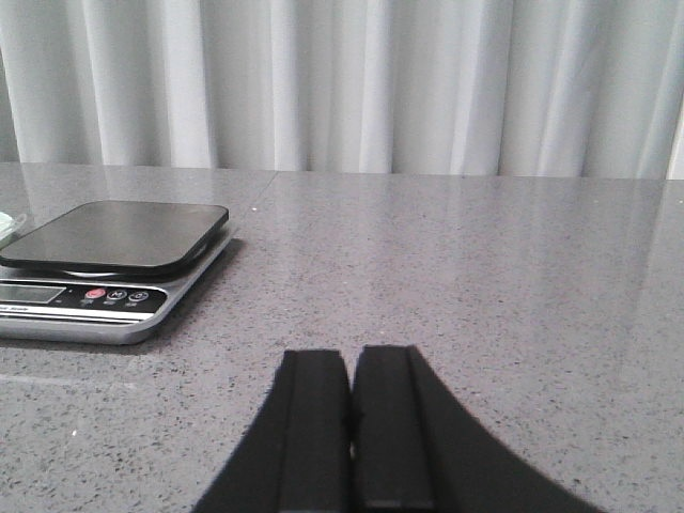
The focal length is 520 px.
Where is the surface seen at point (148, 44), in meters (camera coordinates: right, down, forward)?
(-0.277, -0.291, 0.772)

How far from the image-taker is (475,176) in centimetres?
78.3

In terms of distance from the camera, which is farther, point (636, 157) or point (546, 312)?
point (636, 157)

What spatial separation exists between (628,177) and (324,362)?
2.630 feet

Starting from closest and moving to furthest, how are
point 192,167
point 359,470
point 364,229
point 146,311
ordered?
point 359,470
point 146,311
point 364,229
point 192,167

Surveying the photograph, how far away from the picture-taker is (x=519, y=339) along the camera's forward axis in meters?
0.34

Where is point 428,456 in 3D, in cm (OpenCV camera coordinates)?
(1.4, 3.3, 8.2)

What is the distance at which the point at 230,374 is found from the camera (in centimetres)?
30.1

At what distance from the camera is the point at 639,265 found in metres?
0.47

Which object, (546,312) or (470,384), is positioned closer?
(470,384)

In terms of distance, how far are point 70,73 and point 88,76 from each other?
3.2 centimetres

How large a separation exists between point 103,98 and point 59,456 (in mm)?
651

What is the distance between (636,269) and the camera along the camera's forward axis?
0.46 metres

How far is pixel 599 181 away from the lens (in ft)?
2.51

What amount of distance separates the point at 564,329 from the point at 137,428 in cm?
27.1

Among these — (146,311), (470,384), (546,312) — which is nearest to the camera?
(470,384)

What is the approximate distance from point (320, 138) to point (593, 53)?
39.3 centimetres

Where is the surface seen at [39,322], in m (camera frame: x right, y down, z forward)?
(-0.176, 0.046, 0.312)

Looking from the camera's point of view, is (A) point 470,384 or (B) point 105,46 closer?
(A) point 470,384

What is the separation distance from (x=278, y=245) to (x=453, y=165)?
38.9 centimetres

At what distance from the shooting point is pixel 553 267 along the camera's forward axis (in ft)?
1.50

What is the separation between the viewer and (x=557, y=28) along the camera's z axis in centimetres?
71.3

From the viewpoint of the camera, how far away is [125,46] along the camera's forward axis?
0.76 m
